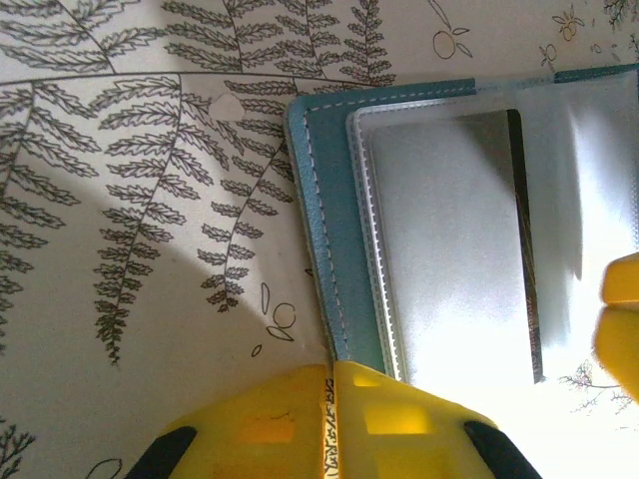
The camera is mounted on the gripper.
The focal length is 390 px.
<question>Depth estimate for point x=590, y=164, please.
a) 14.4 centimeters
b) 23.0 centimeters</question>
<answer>a</answer>
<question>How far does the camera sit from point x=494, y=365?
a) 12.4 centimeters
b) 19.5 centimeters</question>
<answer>a</answer>
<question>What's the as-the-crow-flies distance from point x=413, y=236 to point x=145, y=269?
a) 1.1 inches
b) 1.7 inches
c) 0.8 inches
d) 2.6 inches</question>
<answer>d</answer>
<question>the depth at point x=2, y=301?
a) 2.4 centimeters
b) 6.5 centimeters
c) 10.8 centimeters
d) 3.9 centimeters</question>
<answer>b</answer>
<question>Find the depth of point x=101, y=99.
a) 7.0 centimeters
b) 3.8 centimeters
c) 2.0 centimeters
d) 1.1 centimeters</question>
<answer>a</answer>
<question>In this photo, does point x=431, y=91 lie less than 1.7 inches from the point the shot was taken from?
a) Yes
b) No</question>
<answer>b</answer>
